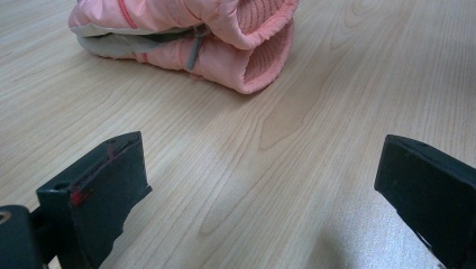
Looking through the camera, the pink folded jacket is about 15 cm away.
